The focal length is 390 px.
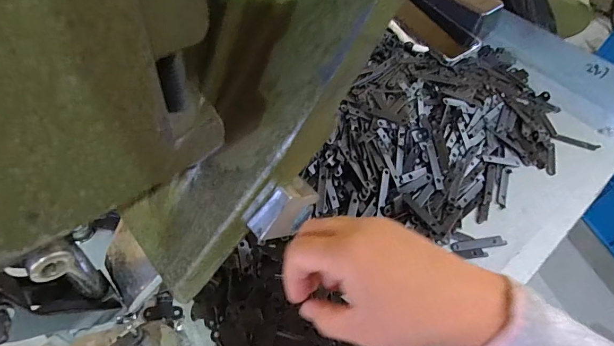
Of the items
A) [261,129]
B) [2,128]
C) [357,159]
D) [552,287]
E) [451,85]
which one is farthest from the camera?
[552,287]

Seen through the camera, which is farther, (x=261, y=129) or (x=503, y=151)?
(x=503, y=151)

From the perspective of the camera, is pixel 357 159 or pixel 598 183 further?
pixel 598 183

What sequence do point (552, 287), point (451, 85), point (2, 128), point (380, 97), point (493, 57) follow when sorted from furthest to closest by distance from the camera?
point (552, 287) → point (493, 57) → point (451, 85) → point (380, 97) → point (2, 128)

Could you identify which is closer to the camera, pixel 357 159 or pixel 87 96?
pixel 87 96

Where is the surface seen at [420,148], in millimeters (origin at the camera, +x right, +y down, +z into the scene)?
(114, -25, 403)

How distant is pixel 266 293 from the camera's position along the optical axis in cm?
31.1

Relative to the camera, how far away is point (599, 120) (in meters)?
0.50

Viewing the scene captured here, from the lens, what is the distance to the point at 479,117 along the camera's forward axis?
452mm

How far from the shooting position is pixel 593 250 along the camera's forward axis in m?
1.32

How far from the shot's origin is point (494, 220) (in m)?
0.39

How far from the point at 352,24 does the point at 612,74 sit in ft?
1.83

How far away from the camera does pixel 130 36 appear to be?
0.07 metres

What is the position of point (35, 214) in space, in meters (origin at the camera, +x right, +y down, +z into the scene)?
(-0.056, 0.009, 0.078)

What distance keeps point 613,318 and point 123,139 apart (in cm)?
151.2

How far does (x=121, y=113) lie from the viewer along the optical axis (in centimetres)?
7.7

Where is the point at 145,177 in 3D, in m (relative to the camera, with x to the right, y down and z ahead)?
(-0.039, 0.001, 0.093)

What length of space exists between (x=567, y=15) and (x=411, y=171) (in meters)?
1.40

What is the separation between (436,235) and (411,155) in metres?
0.08

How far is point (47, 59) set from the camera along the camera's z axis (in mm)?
60

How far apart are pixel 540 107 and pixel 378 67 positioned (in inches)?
8.24

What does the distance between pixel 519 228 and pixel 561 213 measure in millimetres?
51

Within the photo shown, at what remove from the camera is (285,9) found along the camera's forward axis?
118 millimetres
